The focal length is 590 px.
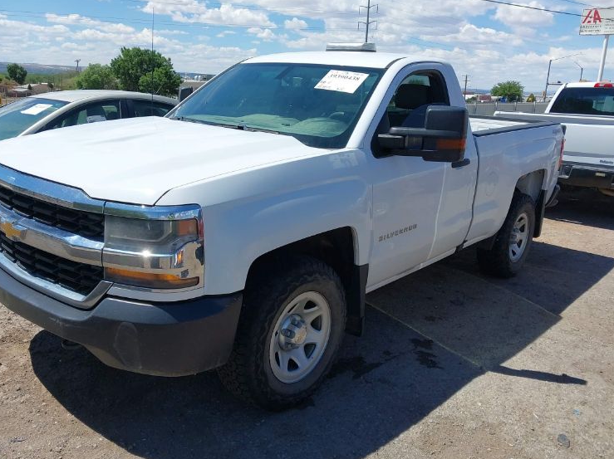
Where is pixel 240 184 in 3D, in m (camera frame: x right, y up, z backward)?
(-0.32, 0.21, -2.80)

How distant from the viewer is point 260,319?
298 centimetres

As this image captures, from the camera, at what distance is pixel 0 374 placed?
359 cm

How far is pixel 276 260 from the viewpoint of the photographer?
317 centimetres

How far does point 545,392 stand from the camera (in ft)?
12.4

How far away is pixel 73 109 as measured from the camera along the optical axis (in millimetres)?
6115

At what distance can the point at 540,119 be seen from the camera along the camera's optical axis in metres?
8.34

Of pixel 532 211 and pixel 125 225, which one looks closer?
pixel 125 225

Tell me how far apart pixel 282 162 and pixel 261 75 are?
1599mm

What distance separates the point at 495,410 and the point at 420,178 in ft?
5.07

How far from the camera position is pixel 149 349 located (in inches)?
104

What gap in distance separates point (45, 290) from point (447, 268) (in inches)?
168

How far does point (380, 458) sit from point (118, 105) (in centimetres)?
503

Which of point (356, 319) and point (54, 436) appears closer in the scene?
point (54, 436)

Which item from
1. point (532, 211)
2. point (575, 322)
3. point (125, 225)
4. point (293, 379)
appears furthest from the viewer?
point (532, 211)

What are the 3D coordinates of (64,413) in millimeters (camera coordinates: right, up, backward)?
(-1347, -1024, -3251)

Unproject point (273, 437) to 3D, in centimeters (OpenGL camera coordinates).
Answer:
(-18, -112, -313)

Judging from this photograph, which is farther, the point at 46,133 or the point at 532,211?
the point at 532,211

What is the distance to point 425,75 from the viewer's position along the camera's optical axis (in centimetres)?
443

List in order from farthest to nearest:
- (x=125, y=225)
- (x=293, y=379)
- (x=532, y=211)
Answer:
(x=532, y=211), (x=293, y=379), (x=125, y=225)

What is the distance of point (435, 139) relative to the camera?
136 inches

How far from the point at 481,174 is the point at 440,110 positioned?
156 cm

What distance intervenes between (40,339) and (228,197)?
7.08 ft
